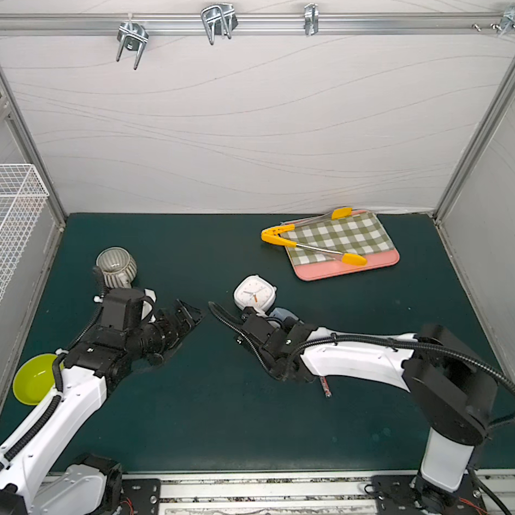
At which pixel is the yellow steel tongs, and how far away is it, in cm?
(273, 235), 115.7 cm
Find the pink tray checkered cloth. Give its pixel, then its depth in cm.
(325, 247), 115.8 cm
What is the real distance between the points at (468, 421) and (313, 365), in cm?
21.9
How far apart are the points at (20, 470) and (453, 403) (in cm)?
49.3
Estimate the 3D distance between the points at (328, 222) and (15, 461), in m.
0.98
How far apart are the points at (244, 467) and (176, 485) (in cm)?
13.6
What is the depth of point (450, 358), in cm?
50.0
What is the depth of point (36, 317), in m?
1.02
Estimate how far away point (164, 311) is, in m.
0.73
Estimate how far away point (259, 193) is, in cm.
121.2
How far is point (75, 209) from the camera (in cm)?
124.7
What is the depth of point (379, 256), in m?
1.13
